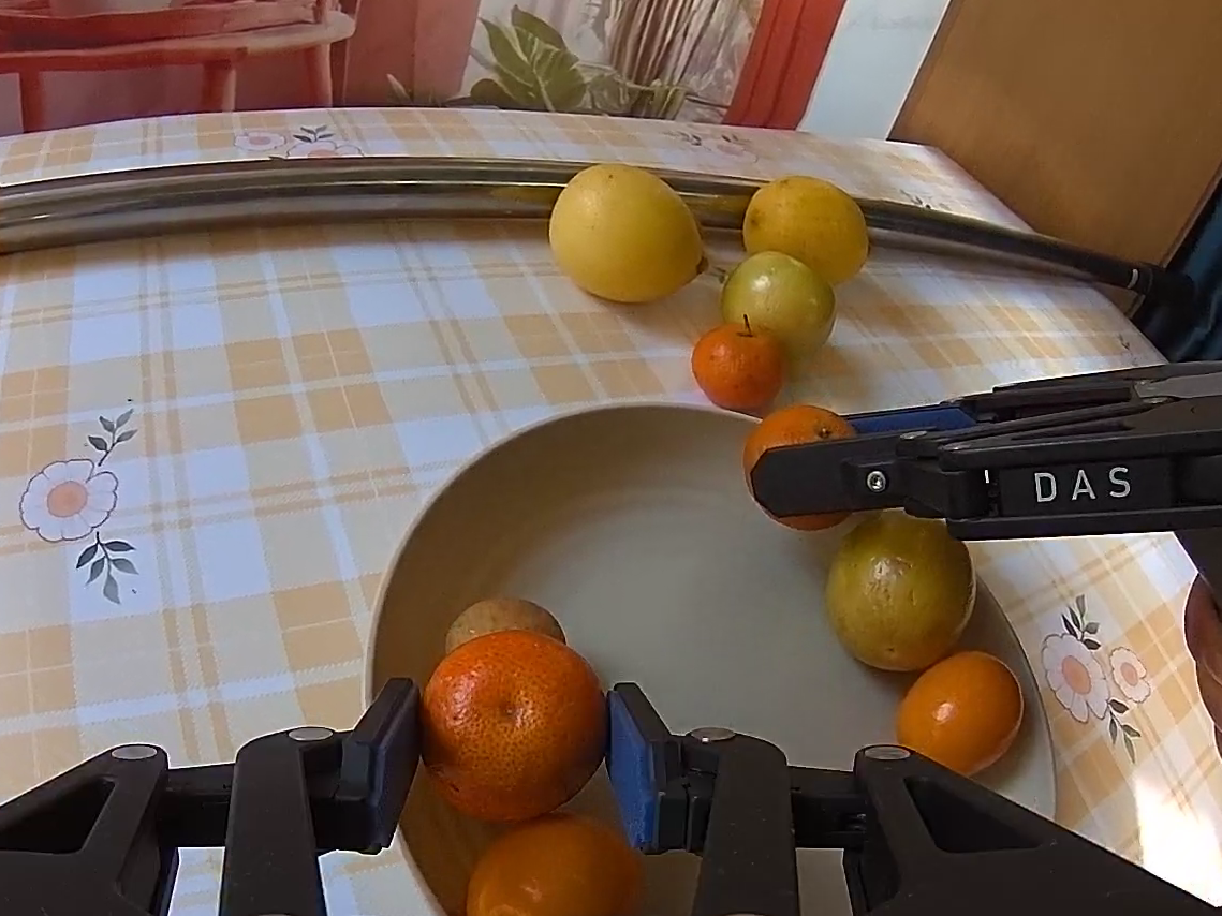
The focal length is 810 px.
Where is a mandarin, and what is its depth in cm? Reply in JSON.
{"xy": [960, 714], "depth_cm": 18.8}
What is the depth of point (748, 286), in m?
0.302
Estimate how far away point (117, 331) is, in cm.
26.1
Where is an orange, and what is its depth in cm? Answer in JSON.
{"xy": [513, 710], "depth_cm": 14.0}
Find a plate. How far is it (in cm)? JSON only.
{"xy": [620, 516], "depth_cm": 24.1}
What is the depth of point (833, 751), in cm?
20.5
